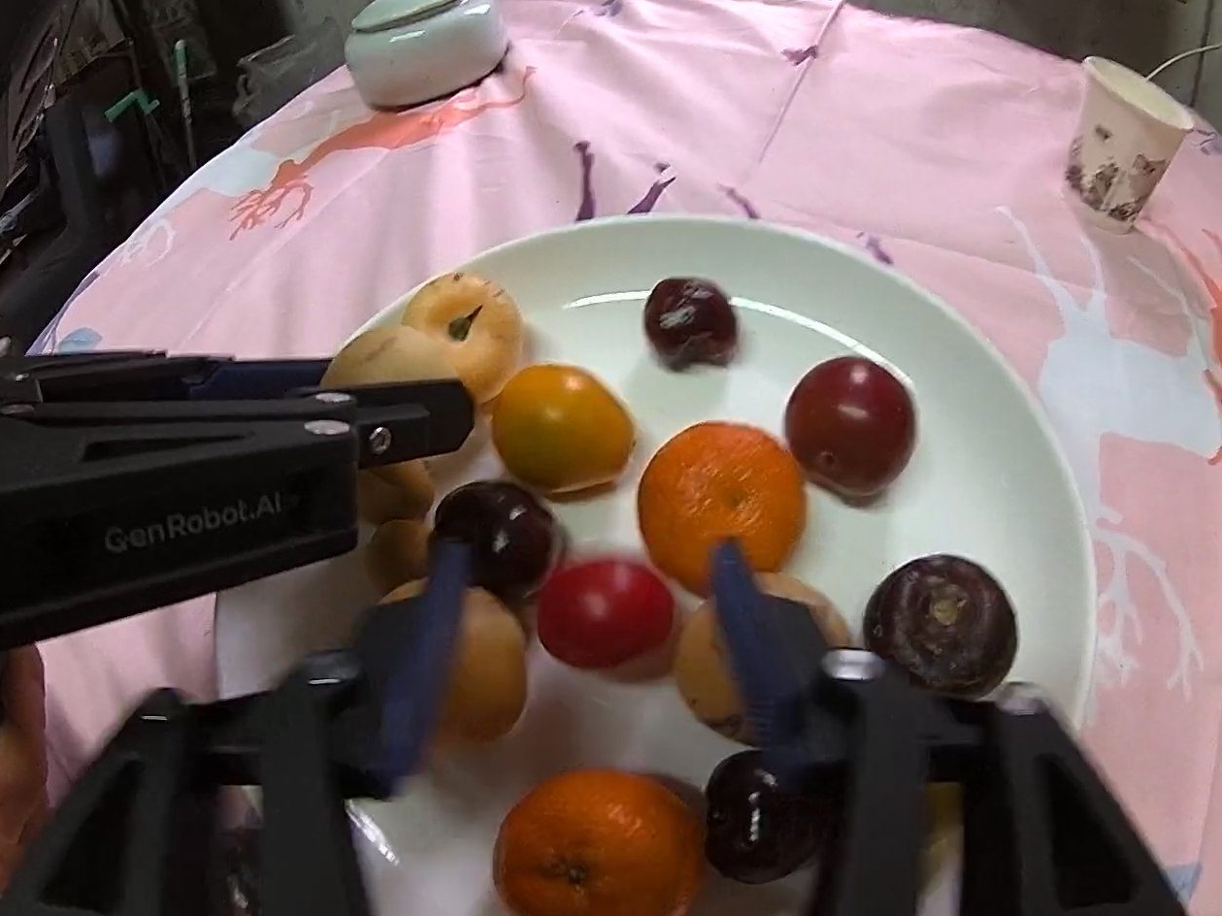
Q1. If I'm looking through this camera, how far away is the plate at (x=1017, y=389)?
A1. approx. 14.9 centimeters

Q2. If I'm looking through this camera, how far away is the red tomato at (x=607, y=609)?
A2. approx. 13.1 centimeters

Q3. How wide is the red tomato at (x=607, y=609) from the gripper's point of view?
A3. approx. 3.3 centimeters

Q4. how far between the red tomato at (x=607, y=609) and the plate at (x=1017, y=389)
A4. approx. 13.8 centimeters

